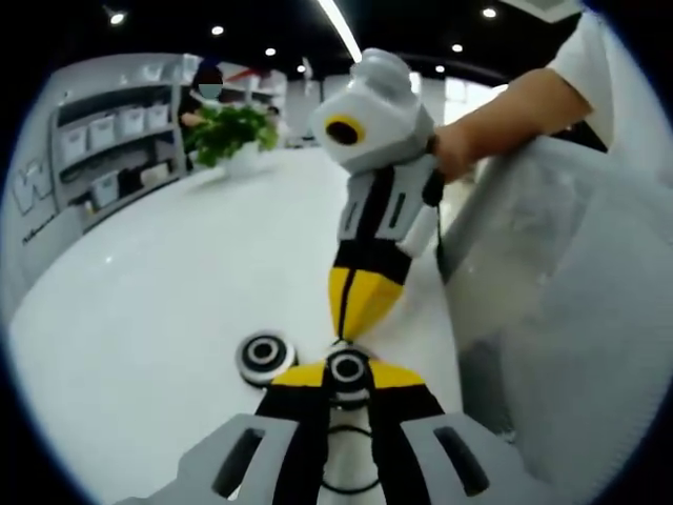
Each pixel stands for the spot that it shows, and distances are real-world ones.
spatial distance the spot at (x=446, y=169) to the spot at (x=522, y=224) - 0.10 m
spatial distance the spot at (x=168, y=168) to the spot at (x=284, y=324) - 2.76 m
spatial distance the spot at (x=158, y=184) to the spot at (x=483, y=222) - 2.56 m
camera-nearest of the spot at (x=446, y=169) and the spot at (x=483, y=222) - the spot at (x=446, y=169)
the spot at (x=284, y=324) rearward offset from the spot at (x=185, y=408) - 0.08 m
estimated depth of the spot at (x=158, y=184) - 1.60 m
the spot at (x=168, y=168) z-depth - 1.83 m
